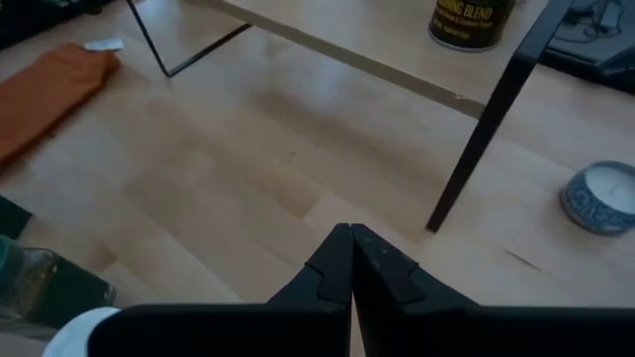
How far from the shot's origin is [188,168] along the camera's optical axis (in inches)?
13.66

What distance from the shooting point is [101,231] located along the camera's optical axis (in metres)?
0.304

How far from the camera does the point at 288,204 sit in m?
0.318

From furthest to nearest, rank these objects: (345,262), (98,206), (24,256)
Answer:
(98,206), (24,256), (345,262)

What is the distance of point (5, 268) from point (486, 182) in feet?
1.248

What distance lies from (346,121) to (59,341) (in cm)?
31.6

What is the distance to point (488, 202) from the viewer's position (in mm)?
315

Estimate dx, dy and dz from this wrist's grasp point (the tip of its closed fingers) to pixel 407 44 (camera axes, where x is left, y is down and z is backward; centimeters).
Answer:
(-4.9, -11.2, -11.1)

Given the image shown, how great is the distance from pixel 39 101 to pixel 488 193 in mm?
541

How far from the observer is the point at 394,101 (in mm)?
403

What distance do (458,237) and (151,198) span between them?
0.303 m

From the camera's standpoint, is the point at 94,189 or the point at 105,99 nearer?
the point at 94,189

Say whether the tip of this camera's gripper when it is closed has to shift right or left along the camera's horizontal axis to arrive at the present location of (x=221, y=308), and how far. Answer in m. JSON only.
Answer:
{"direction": "left", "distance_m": 0.021}

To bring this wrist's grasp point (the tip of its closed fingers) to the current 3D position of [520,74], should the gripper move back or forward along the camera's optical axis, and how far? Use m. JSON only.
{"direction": "forward", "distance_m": 0.048}

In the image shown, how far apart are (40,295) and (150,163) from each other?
182 millimetres

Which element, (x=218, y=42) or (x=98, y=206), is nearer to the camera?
(x=98, y=206)

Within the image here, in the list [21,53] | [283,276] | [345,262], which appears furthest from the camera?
[21,53]

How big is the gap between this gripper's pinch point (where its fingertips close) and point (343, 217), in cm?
20.1

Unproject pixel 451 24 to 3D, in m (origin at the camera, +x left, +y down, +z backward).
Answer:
(-0.085, -0.101, -0.205)

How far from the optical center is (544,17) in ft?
0.564

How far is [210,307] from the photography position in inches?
1.35

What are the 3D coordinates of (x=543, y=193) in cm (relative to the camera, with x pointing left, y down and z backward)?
(-22.5, 1.4, -32.0)

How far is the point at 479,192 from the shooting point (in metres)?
0.322

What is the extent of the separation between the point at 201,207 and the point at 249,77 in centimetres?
20.6

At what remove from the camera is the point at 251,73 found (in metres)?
0.441

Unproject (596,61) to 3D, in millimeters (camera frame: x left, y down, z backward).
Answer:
(-357, -153, -410)

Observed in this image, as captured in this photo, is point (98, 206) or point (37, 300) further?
point (98, 206)
